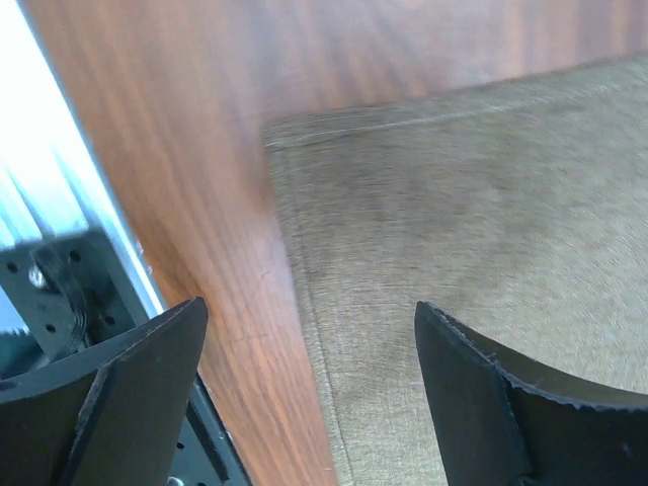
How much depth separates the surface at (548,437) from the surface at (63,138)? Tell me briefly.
The surface at (63,138) is farther by 4.8 in.
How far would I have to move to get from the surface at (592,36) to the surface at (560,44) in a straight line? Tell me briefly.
That's roughly 0.4 in.
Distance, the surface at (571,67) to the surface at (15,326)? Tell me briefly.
About 12.4 in, straight-line.
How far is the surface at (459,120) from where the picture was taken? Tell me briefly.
Close to 6.4 in.
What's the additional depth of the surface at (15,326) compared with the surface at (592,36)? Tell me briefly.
About 3.5 in.
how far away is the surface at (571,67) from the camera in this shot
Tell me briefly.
5.8 in from the camera.
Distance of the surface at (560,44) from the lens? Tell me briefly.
Maybe 5.7 in.
